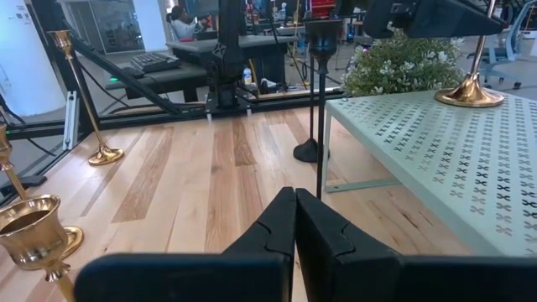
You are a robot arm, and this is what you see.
Left/right offset of the gold candle stick holder at (30, 214) with respect to the end effector in centimetres? A rough figure will do. Answer in JSON. Positive means right. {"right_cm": -14}
fingertips to the gold candle stick holder at (30, 214), forward component along the approach axis only in centimetres? A rough figure will do. Answer in JSON. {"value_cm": 3}
How much higher or lower than the tool line is the gold candle stick holder at (30, 214), as seen by the wrist camera in centimetres? A rough figure will do. Answer in JSON. Use signs: + is up. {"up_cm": -3}
